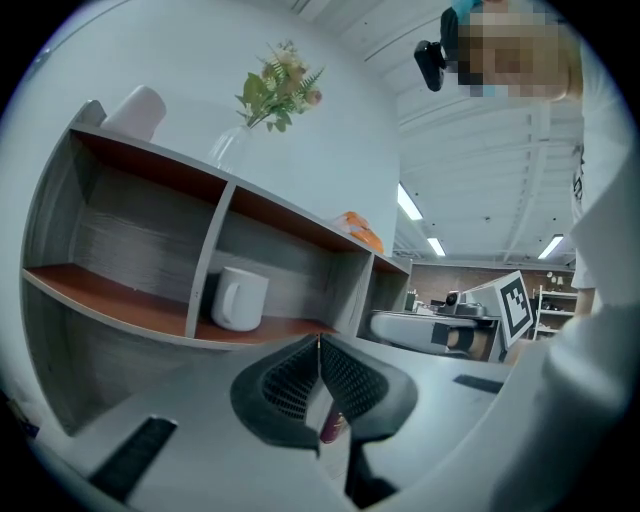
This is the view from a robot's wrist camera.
<question>Checking: how far is the spot at (239, 325) from my camera right now?</question>
<answer>Looks like 208 mm.</answer>
<question>Say how much deeper the spot at (338, 190) sits than the spot at (218, 192).</question>
<answer>256 mm farther.</answer>
<question>Work out which of the spot at (290, 317) and the spot at (459, 230) is closer to the camera.</question>
<answer>Should be the spot at (290, 317).</answer>
<question>The spot at (453, 265) — depth?</question>
<answer>Around 3333 mm.</answer>
<question>If you stretched a string from the spot at (210, 159) straight to the spot at (459, 230), how long would it be?</question>
<answer>Approximately 3639 mm.</answer>
<question>I'd like the distance from the camera to the spot at (210, 159).</question>
<answer>The camera is 182 mm from the spot at (210, 159).</answer>
